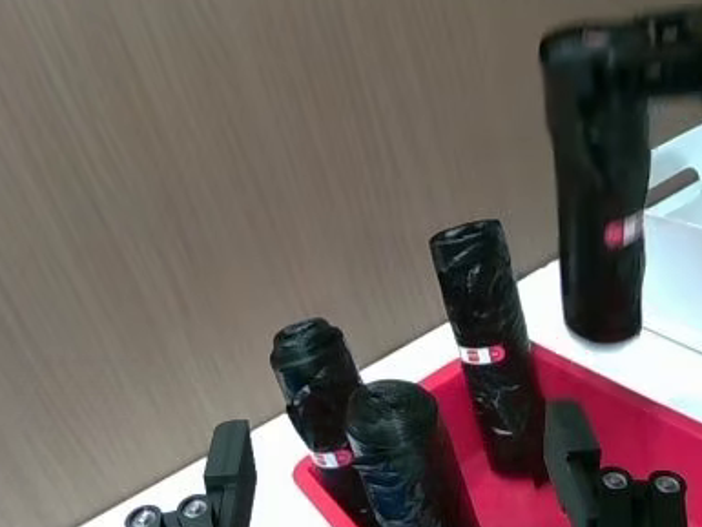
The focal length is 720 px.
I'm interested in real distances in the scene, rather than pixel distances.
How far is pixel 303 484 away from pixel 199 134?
0.262 m

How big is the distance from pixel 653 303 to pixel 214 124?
359mm

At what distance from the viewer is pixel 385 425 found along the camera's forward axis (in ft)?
0.978

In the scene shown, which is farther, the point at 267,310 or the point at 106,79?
the point at 267,310

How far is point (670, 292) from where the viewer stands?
0.517 metres

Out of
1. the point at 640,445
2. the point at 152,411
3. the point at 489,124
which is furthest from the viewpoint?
the point at 489,124

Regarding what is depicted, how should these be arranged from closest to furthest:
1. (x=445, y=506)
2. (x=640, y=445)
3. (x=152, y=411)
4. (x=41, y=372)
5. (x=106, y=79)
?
(x=445, y=506)
(x=640, y=445)
(x=106, y=79)
(x=41, y=372)
(x=152, y=411)

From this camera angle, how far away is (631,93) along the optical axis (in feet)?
0.896

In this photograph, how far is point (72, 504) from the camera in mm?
566

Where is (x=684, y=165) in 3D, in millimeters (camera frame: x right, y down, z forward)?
(283, -83, 595)

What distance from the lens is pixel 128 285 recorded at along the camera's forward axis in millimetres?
541

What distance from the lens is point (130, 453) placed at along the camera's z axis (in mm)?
577

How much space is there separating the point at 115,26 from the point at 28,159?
0.359 ft

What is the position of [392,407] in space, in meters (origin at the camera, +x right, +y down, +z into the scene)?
(0.018, 0.059, 0.304)

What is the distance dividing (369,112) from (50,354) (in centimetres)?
30.6

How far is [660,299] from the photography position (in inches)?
20.88

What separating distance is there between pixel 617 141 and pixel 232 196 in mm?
335

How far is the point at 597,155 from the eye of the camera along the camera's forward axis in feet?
0.966

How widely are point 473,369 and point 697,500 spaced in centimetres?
14.0

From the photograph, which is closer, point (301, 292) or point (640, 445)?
point (640, 445)

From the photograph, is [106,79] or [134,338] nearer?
[106,79]

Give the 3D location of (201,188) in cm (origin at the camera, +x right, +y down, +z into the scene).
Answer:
(-11.3, -5.7, 54.5)

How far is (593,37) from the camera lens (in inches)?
11.10
